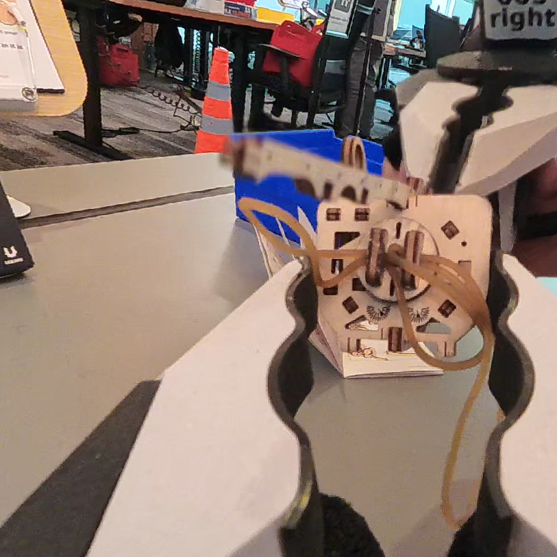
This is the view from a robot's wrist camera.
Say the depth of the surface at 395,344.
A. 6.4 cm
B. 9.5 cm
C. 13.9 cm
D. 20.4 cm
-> C
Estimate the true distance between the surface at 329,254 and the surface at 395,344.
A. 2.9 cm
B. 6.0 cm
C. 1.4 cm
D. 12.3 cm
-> A
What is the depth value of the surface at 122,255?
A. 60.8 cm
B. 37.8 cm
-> A
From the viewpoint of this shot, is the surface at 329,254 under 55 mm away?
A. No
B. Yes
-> A
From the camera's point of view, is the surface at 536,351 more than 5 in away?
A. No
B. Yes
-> A
